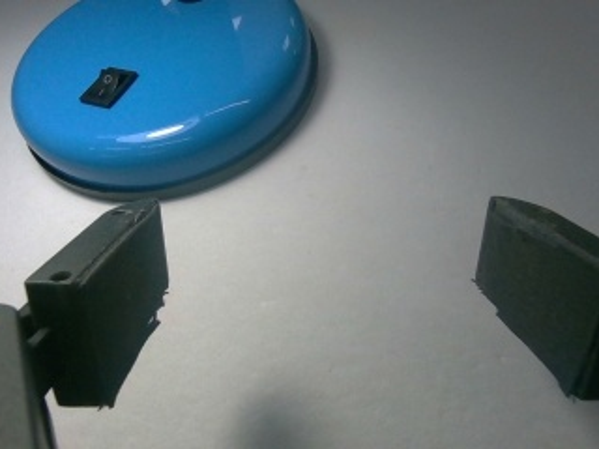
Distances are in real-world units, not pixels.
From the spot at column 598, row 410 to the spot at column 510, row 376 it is 2 centimeters.
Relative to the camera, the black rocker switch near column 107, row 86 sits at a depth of 16 centimeters.
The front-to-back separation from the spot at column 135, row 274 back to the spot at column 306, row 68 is 10 centimeters.
